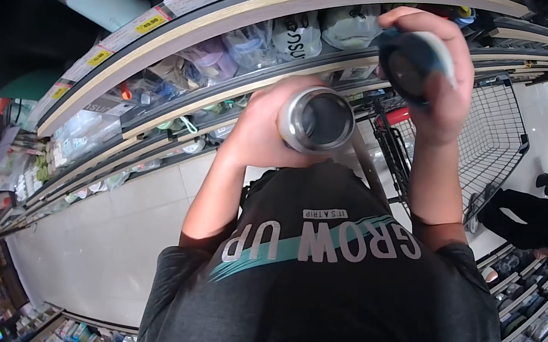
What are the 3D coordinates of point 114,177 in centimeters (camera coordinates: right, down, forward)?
(-112.0, 4.5, 135.2)

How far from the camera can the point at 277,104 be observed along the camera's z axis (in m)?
0.23

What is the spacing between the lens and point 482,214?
1.17 metres

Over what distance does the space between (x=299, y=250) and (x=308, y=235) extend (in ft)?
0.08

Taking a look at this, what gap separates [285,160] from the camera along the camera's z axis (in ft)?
0.85

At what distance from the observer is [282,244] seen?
0.23 metres

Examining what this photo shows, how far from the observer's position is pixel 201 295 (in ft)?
0.63

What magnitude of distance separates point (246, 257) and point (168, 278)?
0.415 feet

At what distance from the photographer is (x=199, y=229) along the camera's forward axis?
33.9 centimetres

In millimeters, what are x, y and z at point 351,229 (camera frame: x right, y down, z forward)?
(86, 66, 248)

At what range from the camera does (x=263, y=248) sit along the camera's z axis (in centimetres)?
22.6

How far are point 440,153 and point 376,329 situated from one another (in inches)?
7.24

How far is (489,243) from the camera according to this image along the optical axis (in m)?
1.29

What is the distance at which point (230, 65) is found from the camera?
47.6 cm

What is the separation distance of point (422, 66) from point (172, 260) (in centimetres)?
35.0

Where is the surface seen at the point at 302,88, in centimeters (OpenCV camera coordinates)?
(2.6, -8.1, 21.6)
